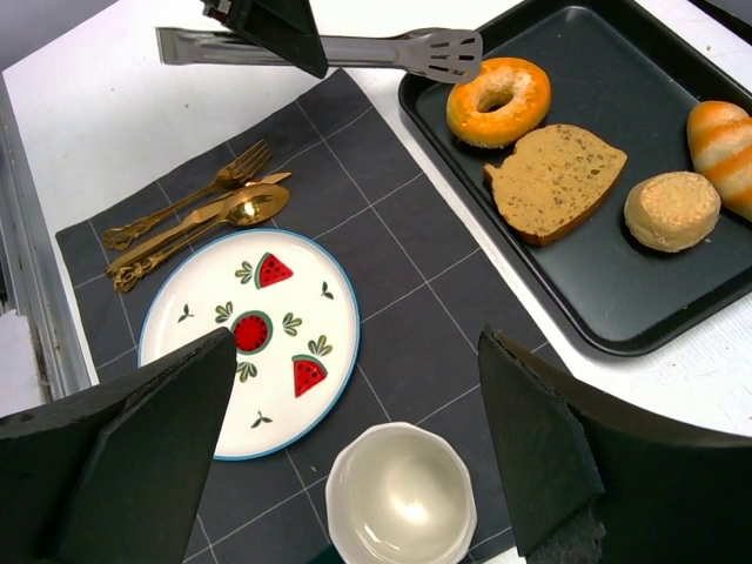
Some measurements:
Query: Which way is the plate located at 267,284 from the gripper, left or right?
Result: left
Query: Checking: how far is the tray located at 628,81 from my camera right now (cm)? Just the number.
Result: 43.1
Query: Should the hand be moved left or right to match up with the tray located at 628,81?
Result: right
Query: How far must the end effector move forward until its tips are level with the bread located at 559,173 (cm)? Just the number.
Result: 24.4
